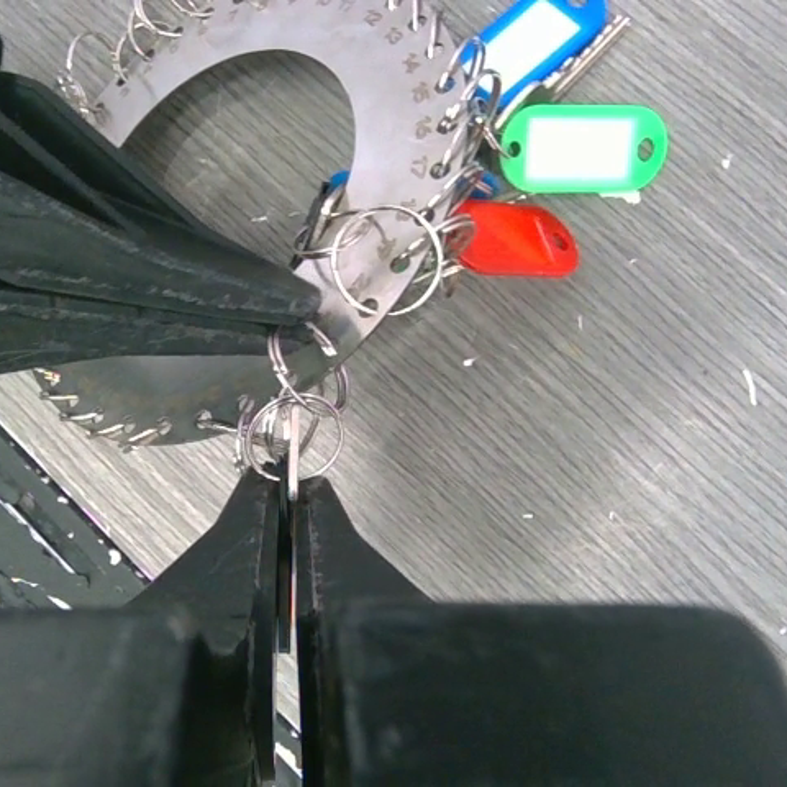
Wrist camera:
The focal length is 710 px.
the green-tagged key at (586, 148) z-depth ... 18.0 centimetres
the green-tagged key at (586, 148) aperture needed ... 2.1 centimetres
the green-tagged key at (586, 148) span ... 4.2 centimetres
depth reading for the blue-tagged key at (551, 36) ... 18.6 centimetres
